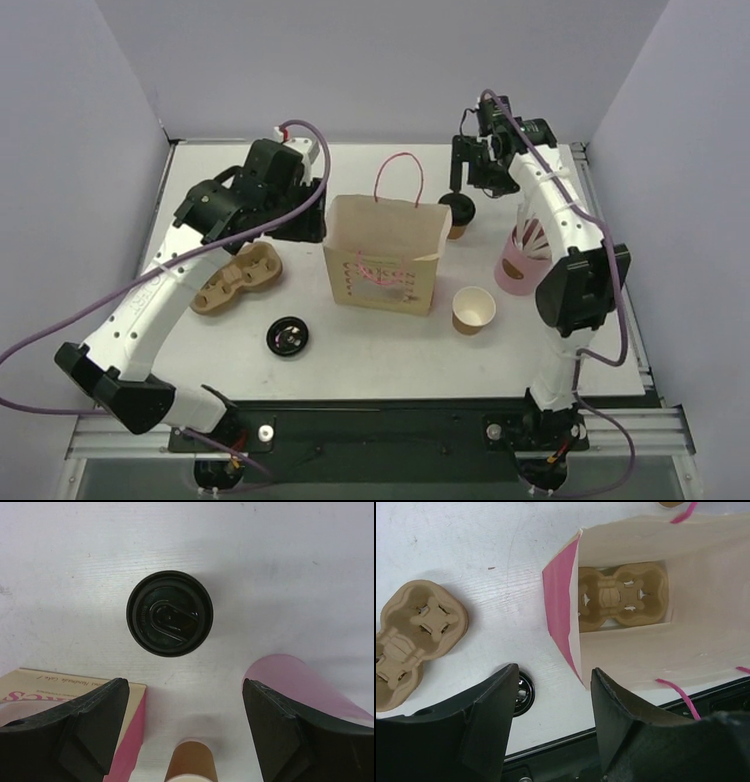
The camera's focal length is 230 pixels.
How much more must the gripper move forward for its fingers to be level with the brown cup carrier seen at (621,595)? Roughly is fine. Answer in a sentence.
To be level with the brown cup carrier seen at (621,595), the gripper must still advance 26 centimeters.
If you want to line up with the brown cup carrier seen at (621,595), is it a left or a right move? Answer in a sentence.
Compared with the jaws, the brown cup carrier seen at (621,595) is off to the right.
